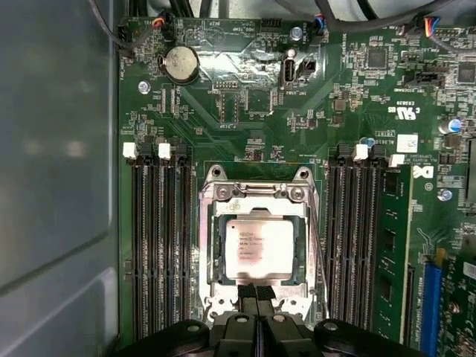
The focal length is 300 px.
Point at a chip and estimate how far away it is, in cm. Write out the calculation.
Pixel: (377, 56)
Edge pixels: (377, 48), (377, 68)
Size in the image = 68 − 48 = 20 px
Actual size ≈ 1.2 cm
Distance from the camera = focal length × actual size ÷ size in the image = 300 × 1.2 ÷ 20 = 18.0 cm
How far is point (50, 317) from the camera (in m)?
0.126
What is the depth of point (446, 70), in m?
0.185
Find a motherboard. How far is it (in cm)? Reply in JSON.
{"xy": [298, 158], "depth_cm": 19.0}
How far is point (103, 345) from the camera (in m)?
0.187
